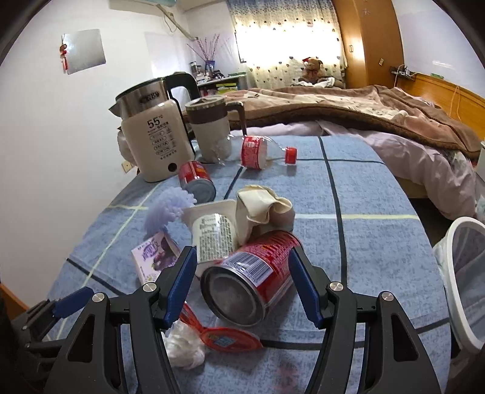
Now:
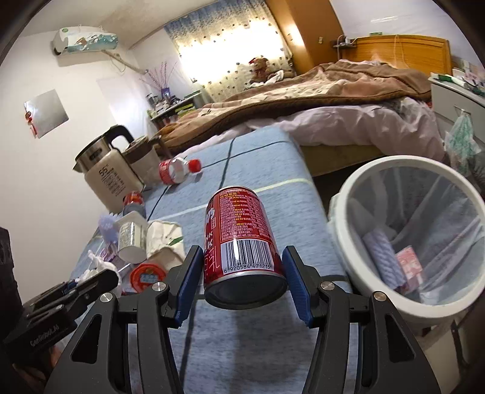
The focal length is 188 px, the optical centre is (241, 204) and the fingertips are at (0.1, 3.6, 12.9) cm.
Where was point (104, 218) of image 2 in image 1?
[170, 196]
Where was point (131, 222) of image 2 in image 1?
[220, 216]
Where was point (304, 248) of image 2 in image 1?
[434, 293]
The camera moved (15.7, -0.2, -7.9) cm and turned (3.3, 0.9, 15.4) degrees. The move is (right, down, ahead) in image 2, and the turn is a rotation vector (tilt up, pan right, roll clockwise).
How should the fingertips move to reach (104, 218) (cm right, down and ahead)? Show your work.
In image 1: (170, 196)
Lens distortion: too large to triangulate
Depth by eye ≈ 24.4 cm
Right of the camera ≈ -22.2 cm
Down from the camera ≈ 2.2 cm
Offset = (right, down, depth) − fingertips = (-22.2, 2.2, 24.4) − (0.1, 3.6, 12.9) = (-22.3, -1.4, 11.5) cm
Between the fingers? no
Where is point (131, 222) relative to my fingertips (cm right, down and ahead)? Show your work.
In image 1: (220, 216)
Lens distortion: too large to triangulate
Depth by eye ≈ 25.9 cm
Right of the camera ≈ -17.4 cm
Down from the camera ≈ 2.9 cm
Offset = (right, down, depth) − fingertips = (-17.4, 2.9, 25.9) − (0.1, 3.6, 12.9) = (-17.5, -0.7, 13.0) cm
Between the fingers? no
